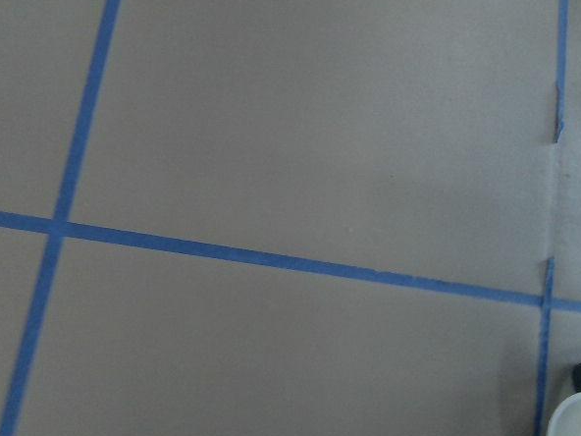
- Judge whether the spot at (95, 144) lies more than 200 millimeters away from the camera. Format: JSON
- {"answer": true}
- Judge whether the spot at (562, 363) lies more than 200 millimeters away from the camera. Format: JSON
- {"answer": true}
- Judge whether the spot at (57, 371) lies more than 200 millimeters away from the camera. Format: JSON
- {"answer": true}
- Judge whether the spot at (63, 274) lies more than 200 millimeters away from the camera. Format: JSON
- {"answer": true}
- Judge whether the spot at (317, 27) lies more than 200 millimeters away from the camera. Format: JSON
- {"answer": true}
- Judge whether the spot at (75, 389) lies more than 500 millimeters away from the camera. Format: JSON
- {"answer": false}
